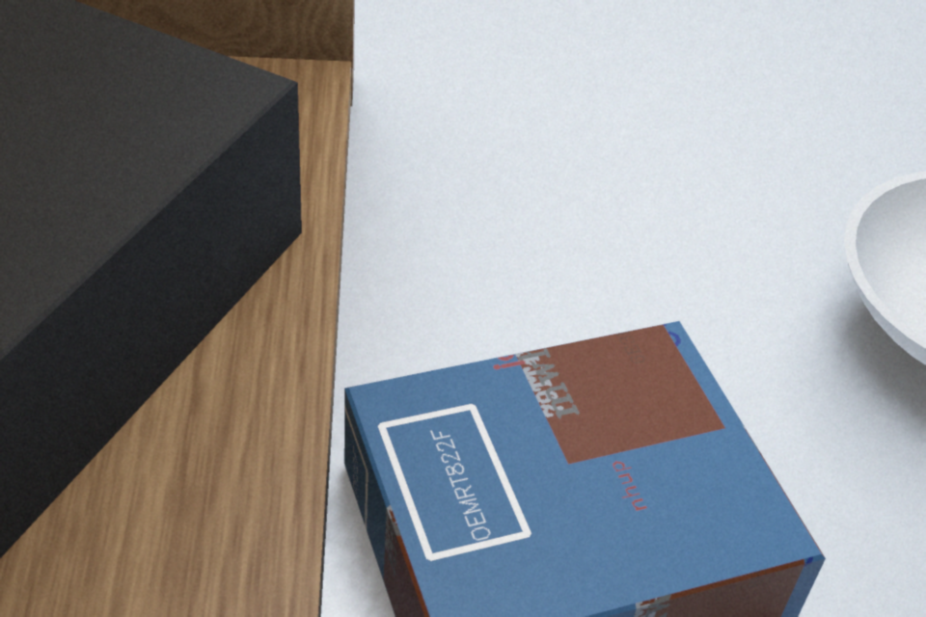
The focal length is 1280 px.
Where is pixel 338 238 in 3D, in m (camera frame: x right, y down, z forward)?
(-0.033, -0.018, 0.338)

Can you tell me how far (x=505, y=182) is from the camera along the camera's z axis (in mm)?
385

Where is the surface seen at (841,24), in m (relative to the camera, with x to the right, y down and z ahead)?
(0.136, -0.102, 0.461)

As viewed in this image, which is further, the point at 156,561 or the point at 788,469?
the point at 788,469

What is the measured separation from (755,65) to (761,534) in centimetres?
22.1

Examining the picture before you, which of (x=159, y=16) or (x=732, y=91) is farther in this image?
(x=732, y=91)

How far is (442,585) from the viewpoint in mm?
251

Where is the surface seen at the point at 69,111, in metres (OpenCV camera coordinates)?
(-0.088, -0.044, 0.288)

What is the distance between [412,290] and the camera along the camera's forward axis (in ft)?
1.149

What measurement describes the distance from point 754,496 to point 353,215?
151mm

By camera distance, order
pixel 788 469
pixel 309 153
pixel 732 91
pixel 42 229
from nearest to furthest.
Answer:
1. pixel 42 229
2. pixel 788 469
3. pixel 309 153
4. pixel 732 91

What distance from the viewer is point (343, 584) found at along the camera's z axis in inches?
11.16

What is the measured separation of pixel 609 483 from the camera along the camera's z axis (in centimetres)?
27.2

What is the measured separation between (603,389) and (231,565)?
90 mm

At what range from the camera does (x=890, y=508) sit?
12.15 inches

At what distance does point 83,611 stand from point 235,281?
90 mm

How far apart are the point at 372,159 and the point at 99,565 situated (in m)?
0.166

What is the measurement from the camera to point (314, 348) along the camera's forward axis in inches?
12.19

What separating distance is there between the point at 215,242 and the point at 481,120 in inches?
5.31

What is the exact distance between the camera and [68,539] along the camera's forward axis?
267 mm

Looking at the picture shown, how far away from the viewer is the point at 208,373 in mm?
302

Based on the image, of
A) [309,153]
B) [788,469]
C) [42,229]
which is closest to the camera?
[42,229]
